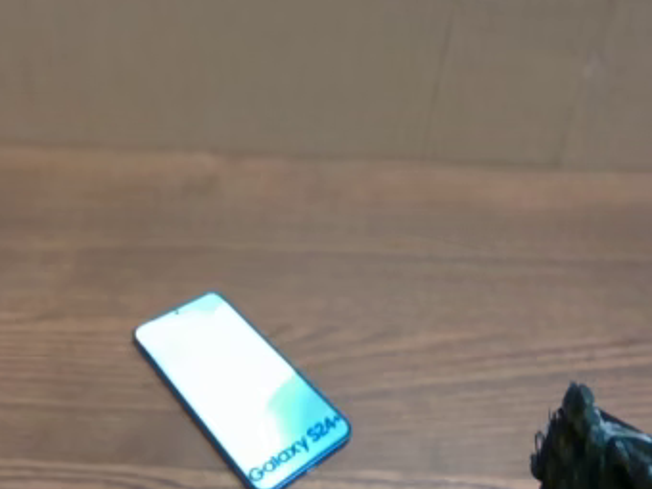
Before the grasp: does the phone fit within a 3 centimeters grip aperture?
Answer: No
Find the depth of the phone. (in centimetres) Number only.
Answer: 38.6
